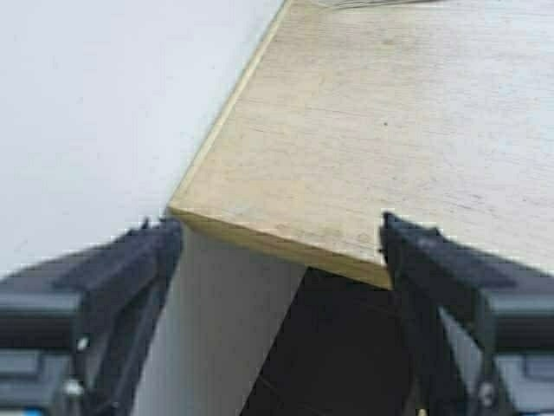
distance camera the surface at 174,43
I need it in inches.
28.2 inches
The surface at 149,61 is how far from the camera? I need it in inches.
27.0 inches
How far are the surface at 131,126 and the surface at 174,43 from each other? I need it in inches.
4.8 inches
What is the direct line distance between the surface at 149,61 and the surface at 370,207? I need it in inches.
12.7 inches
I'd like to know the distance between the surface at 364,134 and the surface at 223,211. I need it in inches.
7.8 inches
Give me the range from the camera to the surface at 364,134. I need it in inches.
27.2 inches
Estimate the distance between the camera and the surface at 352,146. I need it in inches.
27.1 inches
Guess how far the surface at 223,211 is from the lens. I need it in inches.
27.1 inches
